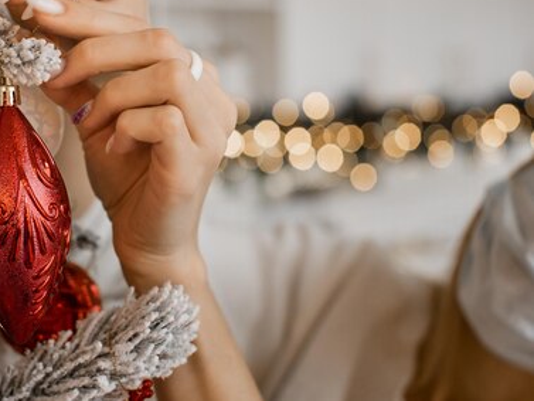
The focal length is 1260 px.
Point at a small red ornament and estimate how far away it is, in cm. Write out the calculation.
Location: (13, 218)
Endpoints: (4, 80), (21, 343)
Span in the image = sqrt((21 - 4)^2 + (343 - 80)^2) = 264 px
Actual span: about 11.5 cm
Depth = focal length * actual span / span in the image = 1260 * 11.5 / 264 = 54.9 cm
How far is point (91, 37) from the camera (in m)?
0.655
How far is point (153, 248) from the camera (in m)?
0.716
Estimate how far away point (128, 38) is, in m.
0.660
